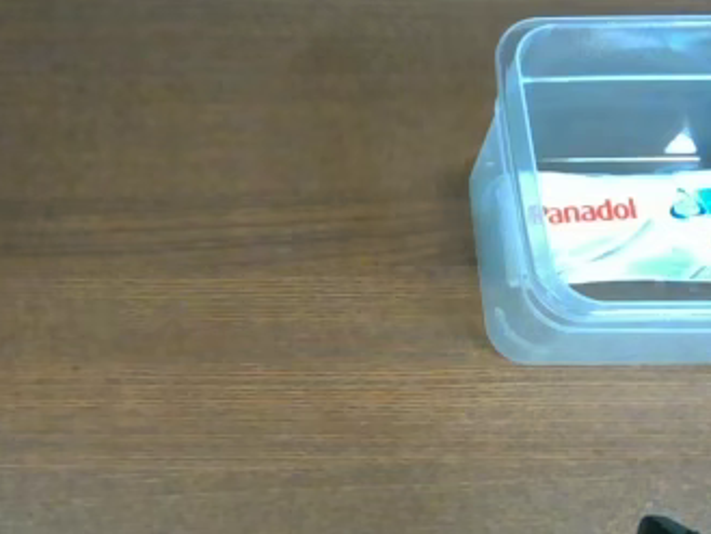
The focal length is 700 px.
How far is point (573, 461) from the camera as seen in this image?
330mm

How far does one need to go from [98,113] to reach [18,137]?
0.146 feet

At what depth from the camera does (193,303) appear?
0.341 metres

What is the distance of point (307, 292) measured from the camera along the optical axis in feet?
1.147

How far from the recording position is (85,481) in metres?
0.302

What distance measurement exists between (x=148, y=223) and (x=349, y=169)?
0.359 ft

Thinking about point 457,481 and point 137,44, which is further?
point 137,44

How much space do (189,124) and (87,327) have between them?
0.409 feet

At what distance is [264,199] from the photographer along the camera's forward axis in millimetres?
368

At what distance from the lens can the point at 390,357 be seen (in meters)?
0.341

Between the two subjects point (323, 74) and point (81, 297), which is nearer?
point (81, 297)

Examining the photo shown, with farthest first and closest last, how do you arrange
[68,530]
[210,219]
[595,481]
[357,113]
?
1. [357,113]
2. [210,219]
3. [595,481]
4. [68,530]

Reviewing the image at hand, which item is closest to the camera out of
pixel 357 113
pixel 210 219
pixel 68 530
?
pixel 68 530

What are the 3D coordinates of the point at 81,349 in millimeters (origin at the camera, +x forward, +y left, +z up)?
(325, 132, -39)

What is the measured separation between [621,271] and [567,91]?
3.48 inches

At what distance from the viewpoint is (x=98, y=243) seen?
348 mm

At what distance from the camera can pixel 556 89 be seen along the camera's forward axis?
0.337m

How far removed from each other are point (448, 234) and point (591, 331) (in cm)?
11.0

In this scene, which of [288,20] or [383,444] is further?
[288,20]

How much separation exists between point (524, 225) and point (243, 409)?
0.496ft

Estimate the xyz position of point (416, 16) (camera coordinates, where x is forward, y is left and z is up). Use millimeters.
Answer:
(426, -34, 147)

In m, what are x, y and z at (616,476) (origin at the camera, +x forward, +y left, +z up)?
(0.330, -0.120, -0.097)

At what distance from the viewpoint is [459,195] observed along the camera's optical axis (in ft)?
1.250
